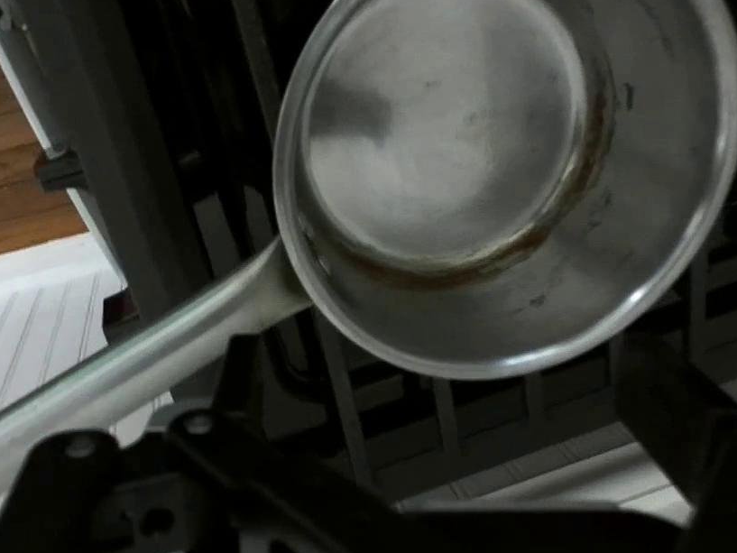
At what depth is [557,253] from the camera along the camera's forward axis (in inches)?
11.53

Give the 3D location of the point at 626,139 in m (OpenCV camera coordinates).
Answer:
(0.103, -0.055, 0.275)

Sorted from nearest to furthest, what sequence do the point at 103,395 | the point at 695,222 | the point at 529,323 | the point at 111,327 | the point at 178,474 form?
the point at 178,474 < the point at 103,395 < the point at 695,222 < the point at 529,323 < the point at 111,327

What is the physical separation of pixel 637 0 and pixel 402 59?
0.084 metres

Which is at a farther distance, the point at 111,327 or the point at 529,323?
the point at 111,327

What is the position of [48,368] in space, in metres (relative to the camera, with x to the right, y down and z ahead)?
(-0.386, 0.111, 0.770)

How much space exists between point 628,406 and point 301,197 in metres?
0.133

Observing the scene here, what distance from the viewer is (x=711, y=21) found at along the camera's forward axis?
0.690 ft

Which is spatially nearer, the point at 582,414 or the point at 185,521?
the point at 185,521

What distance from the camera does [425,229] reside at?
29.8 centimetres

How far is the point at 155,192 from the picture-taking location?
266 mm

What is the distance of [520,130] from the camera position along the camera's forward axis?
0.290 meters

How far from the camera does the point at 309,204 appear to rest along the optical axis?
261mm

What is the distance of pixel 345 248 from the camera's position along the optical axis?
11.11 inches

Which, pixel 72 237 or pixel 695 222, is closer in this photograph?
pixel 695 222

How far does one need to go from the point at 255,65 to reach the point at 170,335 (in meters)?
0.116

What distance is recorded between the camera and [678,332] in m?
0.406

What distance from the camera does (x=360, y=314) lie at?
24.8cm

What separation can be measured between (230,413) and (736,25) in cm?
37.3

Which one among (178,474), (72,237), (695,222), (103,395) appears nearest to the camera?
(178,474)

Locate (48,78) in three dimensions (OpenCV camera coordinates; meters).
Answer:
(-0.121, -0.075, 0.242)

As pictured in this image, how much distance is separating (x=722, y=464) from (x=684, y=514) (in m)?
0.393

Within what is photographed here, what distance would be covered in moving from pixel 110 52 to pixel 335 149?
0.093m
